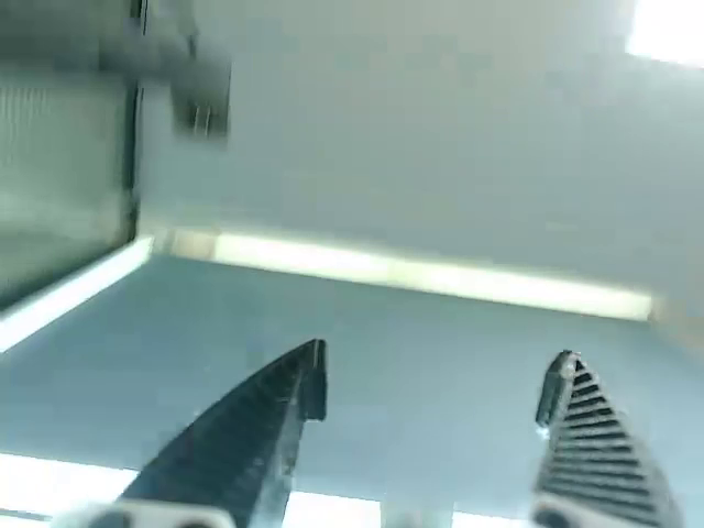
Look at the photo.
> Distance from camera to the point at (677, 451): does it exceed 40 cm?
yes
> how far away is the point at (283, 207) from the point at (387, 53)
Answer in a sentence.
A straight line from the point at (387, 53) to the point at (283, 207) would be 40.1 cm long.
> Please report the distance between the lens and the point at (432, 21). Answer in a sentence.
The distance between the lens and the point at (432, 21) is 101.7 cm.
